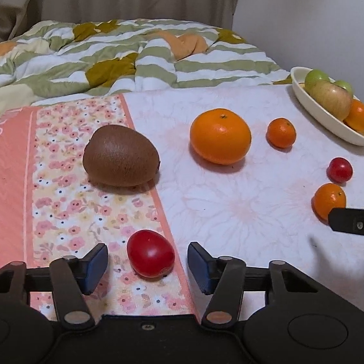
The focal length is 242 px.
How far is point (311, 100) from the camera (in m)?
0.26
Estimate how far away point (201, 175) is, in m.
0.22
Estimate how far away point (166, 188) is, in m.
0.21
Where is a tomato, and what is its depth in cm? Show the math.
Location: (150, 253)
Opposite edges: (143, 229), (159, 278)
Span in pixels = sqrt((159 - 143)^2 + (278 - 229)^2) = 52 px
True span ≈ 3.5 cm
Distance = focal length * true span / span in pixels = 242 * 3.5 / 52 = 16.3 cm
